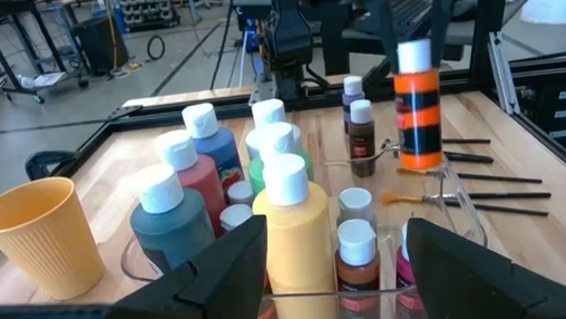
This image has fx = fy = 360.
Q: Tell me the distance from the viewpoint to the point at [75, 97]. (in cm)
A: 369.0 cm.
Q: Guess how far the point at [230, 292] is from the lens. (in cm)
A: The point at [230, 292] sits about 7.2 cm away.
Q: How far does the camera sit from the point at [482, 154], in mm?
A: The depth is 487 mm.
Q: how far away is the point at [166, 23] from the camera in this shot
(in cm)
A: It's roughly 502.8 cm from the lens.
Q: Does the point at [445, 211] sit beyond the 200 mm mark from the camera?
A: Yep
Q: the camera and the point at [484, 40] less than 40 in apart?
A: Yep
